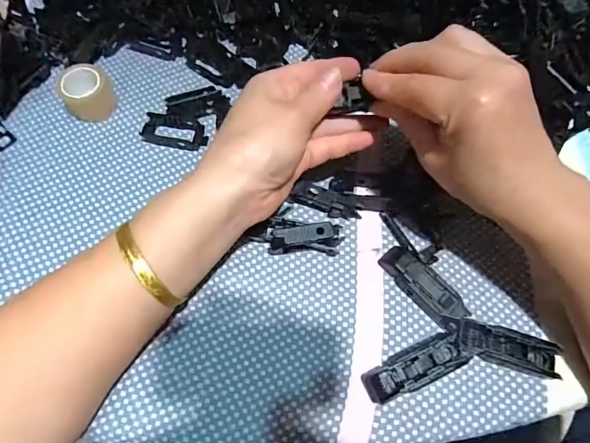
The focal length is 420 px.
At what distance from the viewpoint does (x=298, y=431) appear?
0.823 ft

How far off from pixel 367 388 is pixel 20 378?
0.615 feet

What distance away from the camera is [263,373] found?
0.265 metres

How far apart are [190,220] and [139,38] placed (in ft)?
0.771

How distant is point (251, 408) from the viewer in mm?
256

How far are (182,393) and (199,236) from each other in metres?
0.106

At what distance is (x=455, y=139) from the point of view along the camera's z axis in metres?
0.216

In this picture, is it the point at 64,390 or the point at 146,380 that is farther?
the point at 146,380

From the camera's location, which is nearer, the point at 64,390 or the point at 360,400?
the point at 64,390

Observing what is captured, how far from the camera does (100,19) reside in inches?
14.50

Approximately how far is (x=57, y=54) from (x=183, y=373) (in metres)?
0.281

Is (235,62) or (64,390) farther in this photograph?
(235,62)

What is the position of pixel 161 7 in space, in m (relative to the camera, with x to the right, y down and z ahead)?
(-0.114, -0.182, 0.372)

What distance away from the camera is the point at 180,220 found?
0.218 m

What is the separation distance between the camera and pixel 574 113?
12.29 inches

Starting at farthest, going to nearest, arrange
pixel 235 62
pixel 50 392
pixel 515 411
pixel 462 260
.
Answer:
1. pixel 235 62
2. pixel 462 260
3. pixel 515 411
4. pixel 50 392

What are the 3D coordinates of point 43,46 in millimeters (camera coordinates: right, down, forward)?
(-204, -142, 355)

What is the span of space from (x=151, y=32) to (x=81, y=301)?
25.8cm

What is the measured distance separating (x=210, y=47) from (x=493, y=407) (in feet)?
1.133

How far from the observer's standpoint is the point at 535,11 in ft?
1.059

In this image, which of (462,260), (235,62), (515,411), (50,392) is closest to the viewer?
(50,392)

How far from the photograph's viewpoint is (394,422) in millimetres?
253

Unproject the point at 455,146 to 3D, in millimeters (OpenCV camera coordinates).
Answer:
(83, -39, 218)
